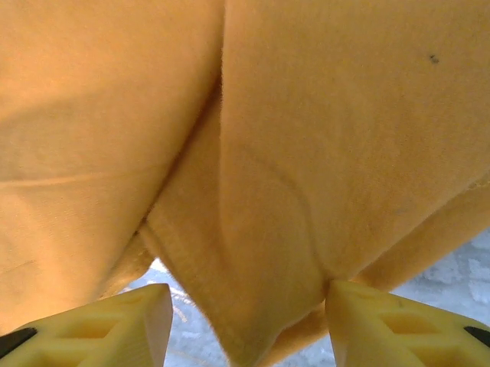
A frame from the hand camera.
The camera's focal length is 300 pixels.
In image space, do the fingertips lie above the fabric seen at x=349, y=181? No
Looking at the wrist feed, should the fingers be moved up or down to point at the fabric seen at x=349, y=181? Up
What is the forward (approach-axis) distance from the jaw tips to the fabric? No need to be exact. 9 mm
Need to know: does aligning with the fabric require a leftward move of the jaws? No
